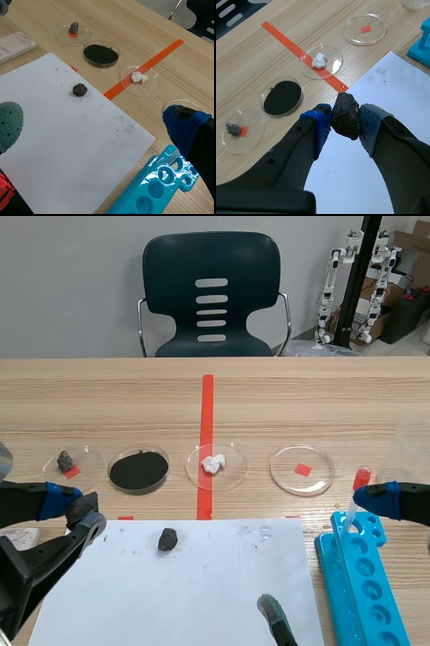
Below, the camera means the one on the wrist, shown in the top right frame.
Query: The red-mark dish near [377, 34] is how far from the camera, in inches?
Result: 14.8 inches
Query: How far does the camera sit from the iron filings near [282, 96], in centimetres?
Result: 35.2 centimetres
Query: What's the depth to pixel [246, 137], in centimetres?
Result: 33.2 centimetres
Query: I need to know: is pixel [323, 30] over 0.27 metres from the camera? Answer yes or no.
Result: yes
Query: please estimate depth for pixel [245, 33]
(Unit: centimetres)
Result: 47.4 centimetres
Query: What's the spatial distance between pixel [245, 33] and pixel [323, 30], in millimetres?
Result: 218 millimetres
